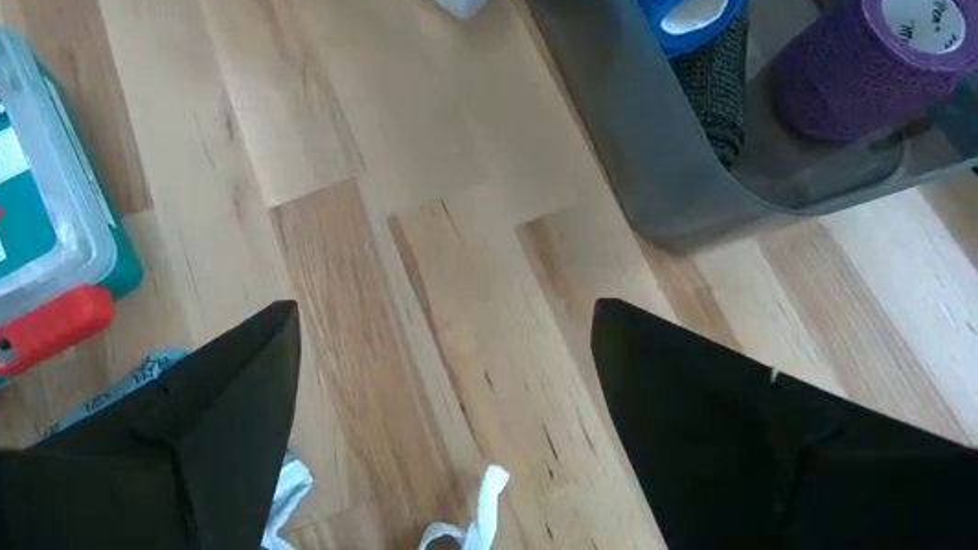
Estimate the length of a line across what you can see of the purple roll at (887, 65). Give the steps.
Real size: about 4.8 cm
Endpoints: (837, 5), (924, 109)
Size in the image = sqrt((924 - 837)^2 + (109 - 5)^2) = 136 px
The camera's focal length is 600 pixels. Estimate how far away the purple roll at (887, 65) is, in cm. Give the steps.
Depth = focal length * real size / size in the image = 600 * 4.8 / 136 = 21.2 cm
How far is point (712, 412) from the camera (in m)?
0.07
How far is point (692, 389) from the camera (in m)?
0.08
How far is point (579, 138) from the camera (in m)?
0.25
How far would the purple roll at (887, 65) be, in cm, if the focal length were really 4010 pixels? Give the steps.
Depth = focal length * real size / size in the image = 4010 * 4.8 / 136 = 141.5 cm
